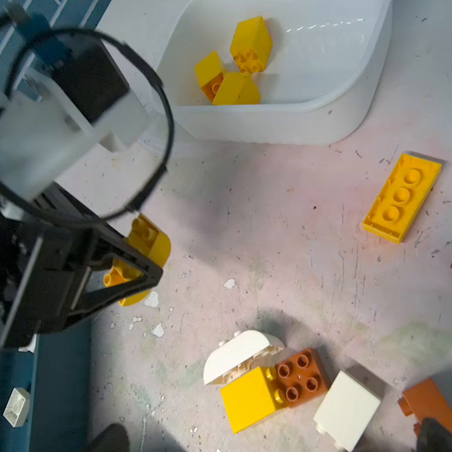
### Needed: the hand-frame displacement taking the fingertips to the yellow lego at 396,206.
106 millimetres right, 20 millimetres up and 169 millimetres forward to reach the yellow lego at 396,206.

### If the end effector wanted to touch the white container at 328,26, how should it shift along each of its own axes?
Estimate: 72 millimetres right, 159 millimetres up and 337 millimetres forward.

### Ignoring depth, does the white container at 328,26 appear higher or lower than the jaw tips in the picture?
In the picture, the white container at 328,26 appears higher than the jaw tips.

